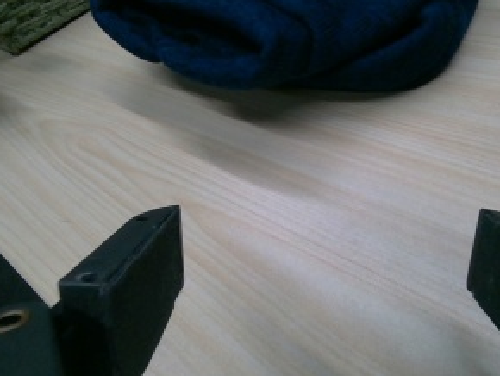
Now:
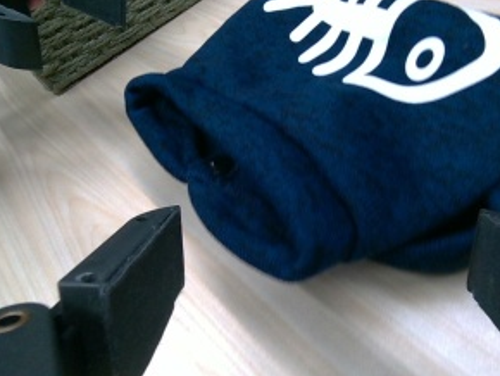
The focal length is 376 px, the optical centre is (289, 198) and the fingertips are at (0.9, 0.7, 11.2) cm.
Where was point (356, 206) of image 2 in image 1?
[309, 15]
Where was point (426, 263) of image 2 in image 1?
[376, 72]
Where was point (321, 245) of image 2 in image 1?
[282, 36]
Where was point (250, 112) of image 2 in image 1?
out of view
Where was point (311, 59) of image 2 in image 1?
out of view
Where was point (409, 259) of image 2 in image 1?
[361, 68]
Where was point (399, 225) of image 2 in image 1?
[347, 31]
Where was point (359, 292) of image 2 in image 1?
[322, 124]
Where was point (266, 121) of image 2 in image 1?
out of view
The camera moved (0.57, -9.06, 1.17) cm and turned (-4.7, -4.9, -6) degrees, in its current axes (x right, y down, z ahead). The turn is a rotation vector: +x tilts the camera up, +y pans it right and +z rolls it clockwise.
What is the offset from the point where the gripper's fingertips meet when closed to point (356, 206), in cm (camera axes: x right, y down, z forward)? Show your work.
Match in image 1: (309, 15)
Lens distortion: small
With the camera's turn undone = (309, 15) rotated by (4.7, 4.9, 6) degrees = (365, -22)
Shift in y = -22 - 206 = -228 px
Pixels from centre = -22 - 198 = -220 px
Depth = (focal length · move down - pixels from centre · move ahead) / shift = (376 · (-9.06) - (-220) · 1.17) / (-228) = (-3406.56 - (-257.4)) / (-228) = -3149.16 / (-228) = 13.8 cm
Right of the camera = (x - centre x) · depth / focal length = (356 - 289) · 13.8 / 376 = 2.5 cm
Down from the camera = (y - centre y) · depth / focal length = (206 - 198) · 13.8 / 376 = 0.3 cm
From the fingertips = (right, down, depth) - fingertips = (2.5, 0.3, 13.8) - (0.9, 0.7, 11.2) = (1.6, -0.4, 2.6) cm
Is that point where the fingertips would close? no
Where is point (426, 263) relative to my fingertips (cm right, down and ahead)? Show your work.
Match in image 1: (376, 72)
Lens distortion: small
With the camera's turn undone = (376, 72) rotated by (4.7, 4.9, 6) degrees = (429, 45)
Shift in y = 45 - 263 = -218 px
Pixels from centre = 45 - 198 = -153 px
Depth = (focal length · move down - pixels from centre · move ahead) / shift = (376 · (-9.06) - (-153) · 1.17) / (-218) = (-3406.56 - (-179.01)) / (-218) = -3227.55 / (-218) = 14.8 cm
Right of the camera = (x - centre x) · depth / focal length = (426 - 289) · 14.8 / 376 = 5.4 cm
Down from the camera = (y - centre y) · depth / focal length = (263 - 198) · 14.8 / 376 = 2.6 cm
From the fingertips = (right, down, depth) - fingertips = (5.4, 2.6, 14.8) - (0.9, 0.7, 11.2) = (4.5, 1.9, 3.6) cm
Is that point where the fingertips would close? no
